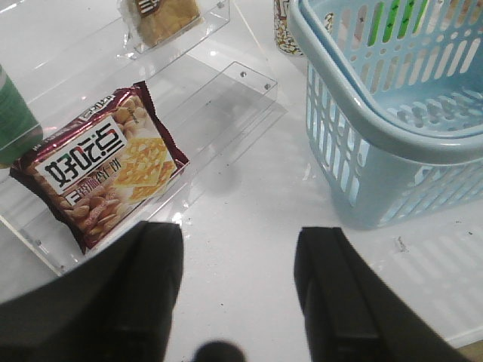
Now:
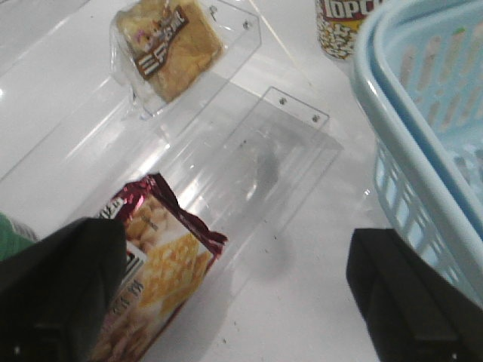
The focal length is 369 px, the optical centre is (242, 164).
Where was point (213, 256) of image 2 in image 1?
[177, 169]
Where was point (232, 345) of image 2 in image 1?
[185, 235]
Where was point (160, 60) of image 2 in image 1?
[154, 5]
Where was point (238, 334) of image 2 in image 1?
[190, 228]
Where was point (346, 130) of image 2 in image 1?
[290, 99]
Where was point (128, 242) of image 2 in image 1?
[115, 122]
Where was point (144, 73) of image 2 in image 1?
[141, 11]
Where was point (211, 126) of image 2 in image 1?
[184, 90]
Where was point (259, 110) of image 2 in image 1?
[224, 82]
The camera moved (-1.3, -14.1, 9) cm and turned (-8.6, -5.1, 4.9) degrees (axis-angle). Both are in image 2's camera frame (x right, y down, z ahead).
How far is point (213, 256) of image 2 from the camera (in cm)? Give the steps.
In image 1: (177, 169)
Lens distortion: small
Corrected for the turn = (177, 169) rotated by (8.6, 5.1, -4.9) degrees = (208, 118)
Disparity in y = 118 - 256 = -138 px
Pixels from centre = 118 - 164 = -46 px
Depth = (focal length · move down - pixels from centre · move ahead) / disparity = (369 · (-14.1) - (-46) · 9) / (-138) = (-5202.9 - (-414)) / (-138) = -4788.9 / (-138) = 34.7 cm
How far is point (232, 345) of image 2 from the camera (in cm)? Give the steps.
In image 1: (185, 235)
Lens distortion: small
Corrected for the turn = (185, 235) rotated by (8.6, 5.1, -4.9) degrees = (223, 181)
Disparity in y = 181 - 345 = -164 px
Pixels from centre = 181 - 164 = 17 px
Depth = (focal length · move down - pixels from centre · move ahead) / disparity = (369 · (-14.1) - 17 · 9) / (-164) = (-5202.9 - 153) / (-164) = -5355.9 / (-164) = 32.7 cm
